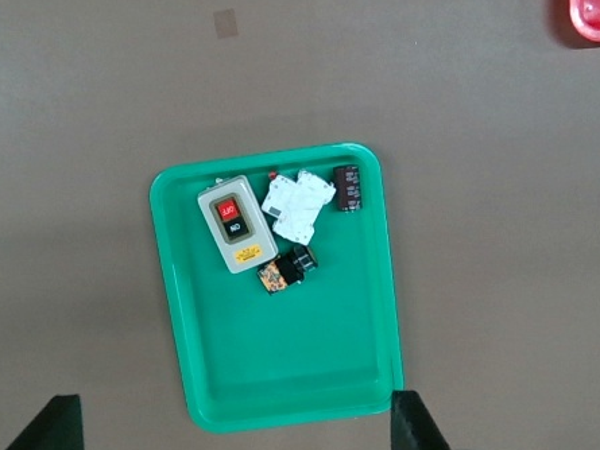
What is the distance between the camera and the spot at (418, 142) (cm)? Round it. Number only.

61

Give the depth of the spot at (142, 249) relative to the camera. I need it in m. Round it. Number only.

0.62

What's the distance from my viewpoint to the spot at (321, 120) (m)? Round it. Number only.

0.60

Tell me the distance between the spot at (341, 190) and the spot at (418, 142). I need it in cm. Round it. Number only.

11

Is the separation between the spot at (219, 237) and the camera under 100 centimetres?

Yes

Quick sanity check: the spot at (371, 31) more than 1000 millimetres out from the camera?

No

